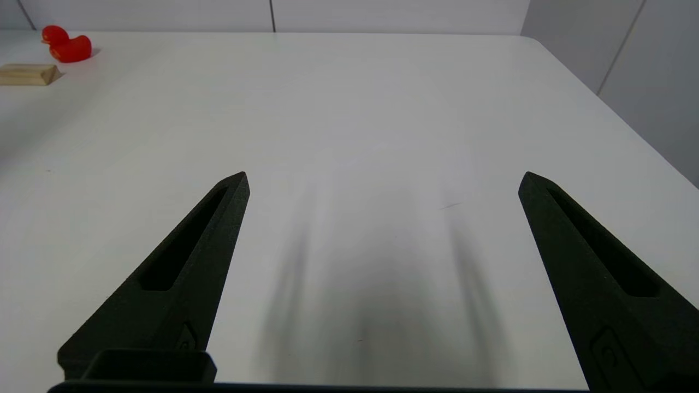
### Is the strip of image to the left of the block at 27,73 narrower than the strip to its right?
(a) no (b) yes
b

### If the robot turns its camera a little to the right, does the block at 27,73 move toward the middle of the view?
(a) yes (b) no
b

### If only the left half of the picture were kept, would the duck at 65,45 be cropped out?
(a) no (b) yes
a

